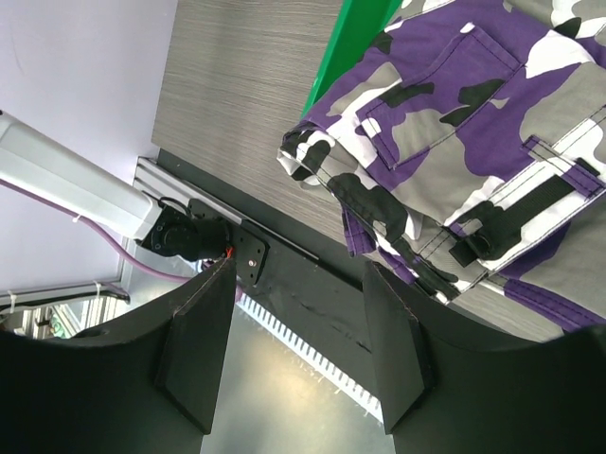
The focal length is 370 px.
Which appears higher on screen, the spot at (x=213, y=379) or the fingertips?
The fingertips.

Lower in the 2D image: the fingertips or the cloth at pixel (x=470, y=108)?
The fingertips.

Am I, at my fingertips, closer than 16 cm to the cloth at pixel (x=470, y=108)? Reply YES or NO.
NO.

